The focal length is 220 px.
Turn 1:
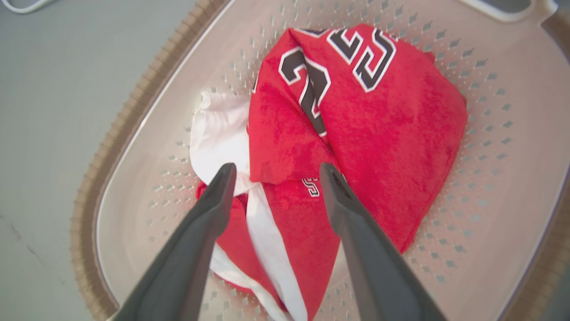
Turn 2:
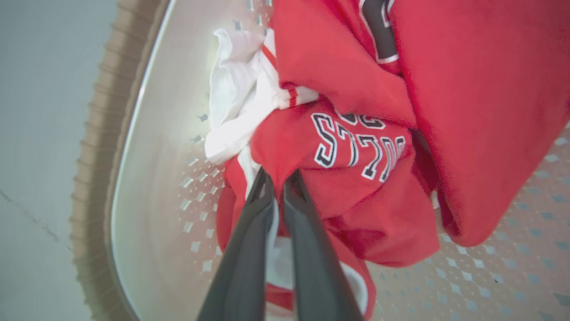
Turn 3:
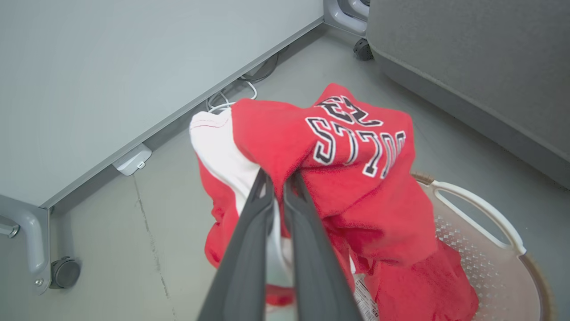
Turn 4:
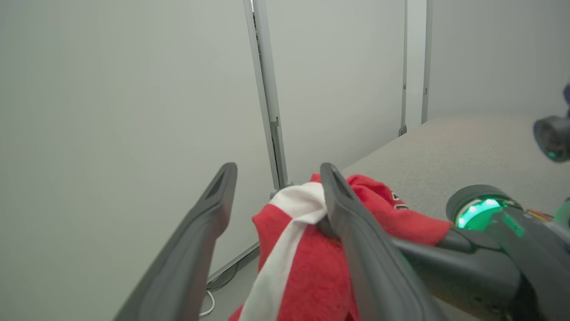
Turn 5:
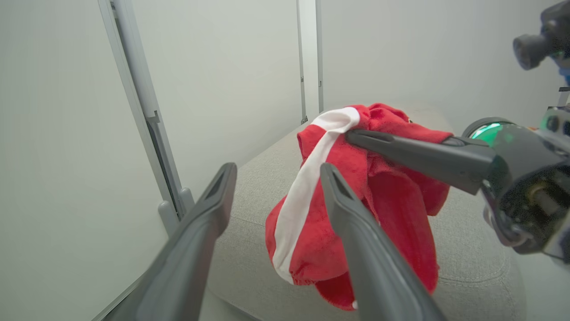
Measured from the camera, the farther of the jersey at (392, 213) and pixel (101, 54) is pixel (101, 54).
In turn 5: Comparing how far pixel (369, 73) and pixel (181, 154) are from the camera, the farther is pixel (369, 73).
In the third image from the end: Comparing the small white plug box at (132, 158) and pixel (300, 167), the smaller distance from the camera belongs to pixel (300, 167).
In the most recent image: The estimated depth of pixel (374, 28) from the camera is 111.5 centimetres.
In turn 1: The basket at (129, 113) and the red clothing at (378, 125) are 17.8 centimetres apart.
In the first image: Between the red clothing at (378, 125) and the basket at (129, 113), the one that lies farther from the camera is the red clothing.
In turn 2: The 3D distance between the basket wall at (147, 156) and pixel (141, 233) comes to 3.9 centimetres.
